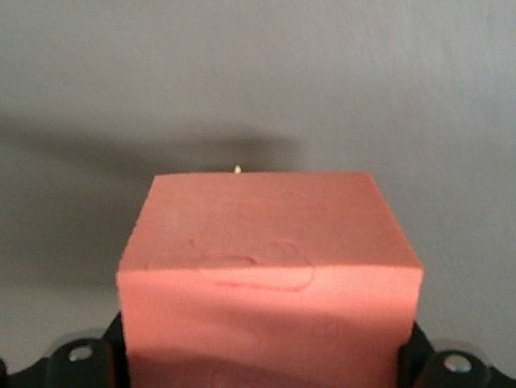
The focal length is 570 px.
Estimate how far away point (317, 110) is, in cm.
19.8
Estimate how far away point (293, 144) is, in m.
0.199
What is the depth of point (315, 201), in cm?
14.5
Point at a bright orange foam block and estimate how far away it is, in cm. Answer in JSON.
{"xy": [269, 286], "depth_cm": 11.3}
